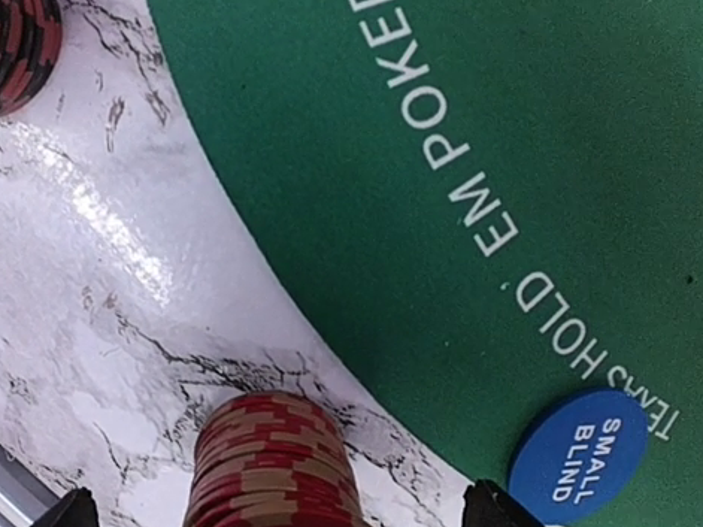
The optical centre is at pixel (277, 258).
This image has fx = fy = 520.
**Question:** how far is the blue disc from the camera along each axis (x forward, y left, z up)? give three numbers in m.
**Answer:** [0.124, -0.089, -0.055]

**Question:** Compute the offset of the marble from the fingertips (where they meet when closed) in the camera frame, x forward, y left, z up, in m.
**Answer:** [0.029, 0.056, 0.054]

